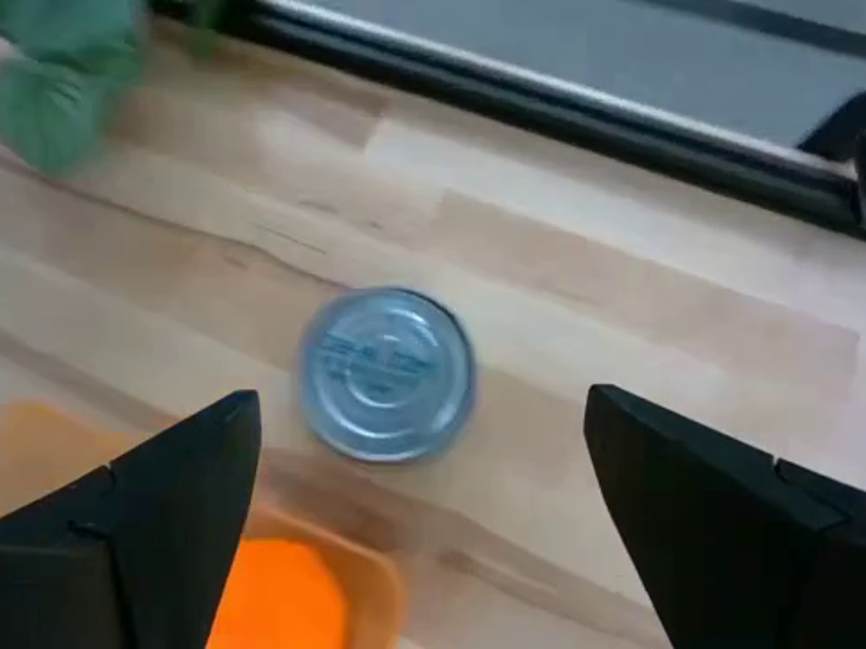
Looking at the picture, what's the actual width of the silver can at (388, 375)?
The silver can at (388, 375) has a width of 3.1 inches.
